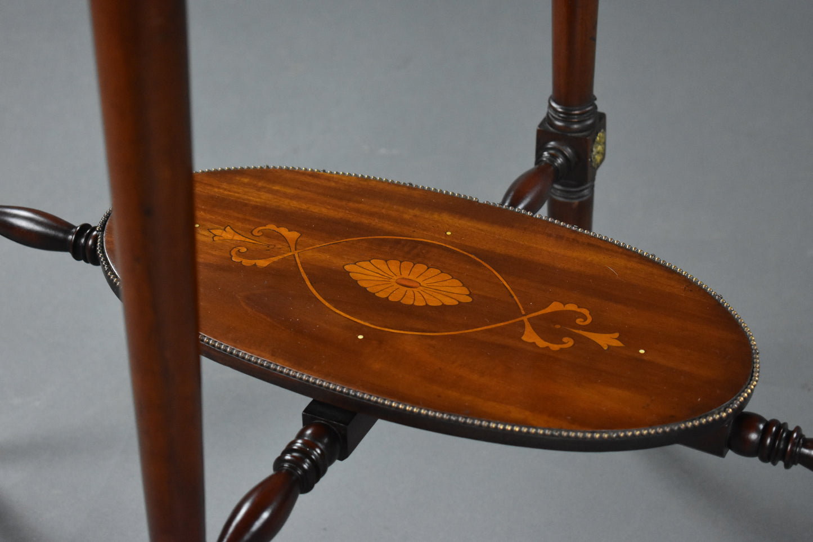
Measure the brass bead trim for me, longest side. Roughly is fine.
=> 430 mm.
